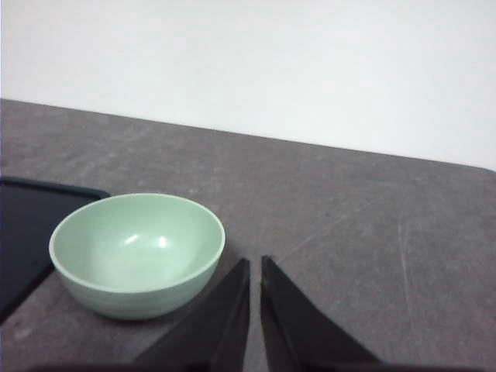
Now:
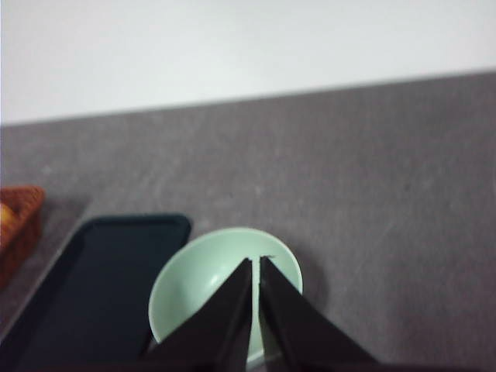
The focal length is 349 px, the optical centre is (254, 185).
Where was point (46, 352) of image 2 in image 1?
out of view
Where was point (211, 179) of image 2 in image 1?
[146, 174]
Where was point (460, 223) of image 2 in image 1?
[369, 247]
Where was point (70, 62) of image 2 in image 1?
[31, 45]
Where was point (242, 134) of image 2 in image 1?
[185, 149]
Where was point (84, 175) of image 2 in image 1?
[4, 144]
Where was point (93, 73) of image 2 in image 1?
[50, 62]
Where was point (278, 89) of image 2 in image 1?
[228, 127]
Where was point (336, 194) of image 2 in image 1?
[265, 208]
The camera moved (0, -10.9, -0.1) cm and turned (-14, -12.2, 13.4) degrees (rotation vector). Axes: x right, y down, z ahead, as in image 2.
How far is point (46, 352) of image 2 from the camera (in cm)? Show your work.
Match in image 1: out of view, so can't triangulate
Estimated depth: about 35.2 cm
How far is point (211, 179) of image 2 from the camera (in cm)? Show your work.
Match in image 1: (146, 174)
Lens distortion: small
With the camera's turn undone = (146, 174) rotated by (14, 12.2, -13.4) degrees = (212, 106)
Disparity in y = 106 - 179 = -73 px
Pixels from centre = 106 - 185 = -79 px
Depth = (focal length * move down - pixels from centre * move ahead) / disparity = (349 * (-10.9) - (-79) * (-0.1)) / (-73) = (-3804.1 - 7.9) / (-73) = -3812 / (-73) = 52.2 cm
